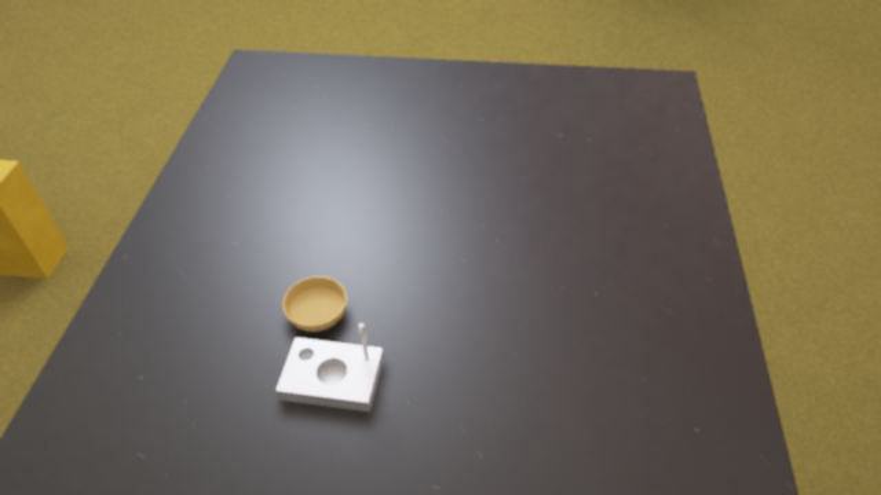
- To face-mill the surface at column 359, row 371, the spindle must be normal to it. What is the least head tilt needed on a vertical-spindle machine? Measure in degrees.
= 0
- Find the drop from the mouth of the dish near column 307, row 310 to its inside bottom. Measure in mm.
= 14
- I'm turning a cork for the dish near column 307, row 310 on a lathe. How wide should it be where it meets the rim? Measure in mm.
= 67
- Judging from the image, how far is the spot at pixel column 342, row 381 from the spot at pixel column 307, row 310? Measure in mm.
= 114
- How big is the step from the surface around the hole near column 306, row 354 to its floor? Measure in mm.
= 9
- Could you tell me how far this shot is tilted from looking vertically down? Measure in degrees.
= 43
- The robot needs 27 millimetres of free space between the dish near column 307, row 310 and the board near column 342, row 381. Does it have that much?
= No
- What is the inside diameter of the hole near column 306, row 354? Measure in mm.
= 17
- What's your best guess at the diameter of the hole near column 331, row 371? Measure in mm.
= 33
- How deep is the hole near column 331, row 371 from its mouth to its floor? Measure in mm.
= 14
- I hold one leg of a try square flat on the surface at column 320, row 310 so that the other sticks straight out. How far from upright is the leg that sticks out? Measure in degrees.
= 0
